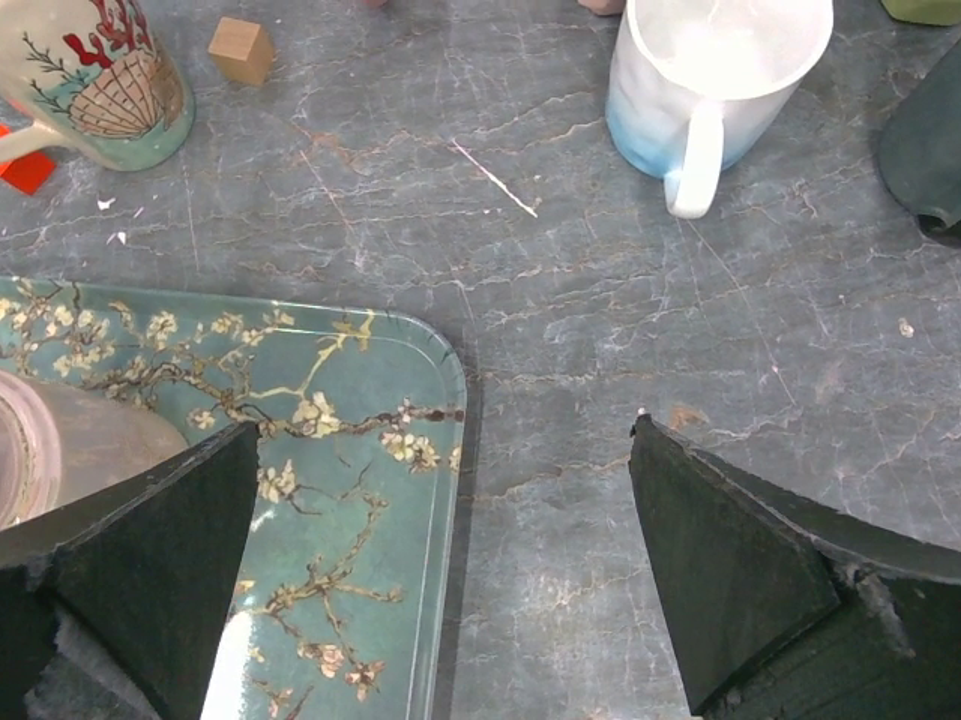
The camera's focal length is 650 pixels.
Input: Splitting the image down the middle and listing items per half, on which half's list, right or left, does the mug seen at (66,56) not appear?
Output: Right.
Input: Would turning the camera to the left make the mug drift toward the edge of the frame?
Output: No.
